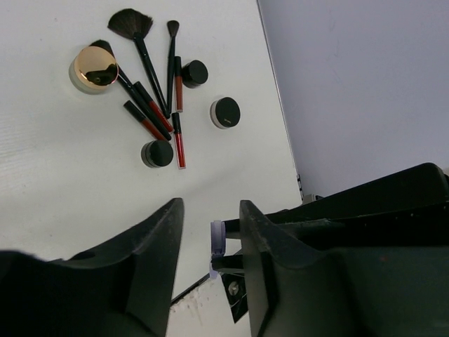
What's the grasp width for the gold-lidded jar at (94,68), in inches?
Roughly 2.7 in.
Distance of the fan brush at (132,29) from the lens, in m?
Roughly 0.451 m.
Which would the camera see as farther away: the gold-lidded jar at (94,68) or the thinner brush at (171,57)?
The thinner brush.
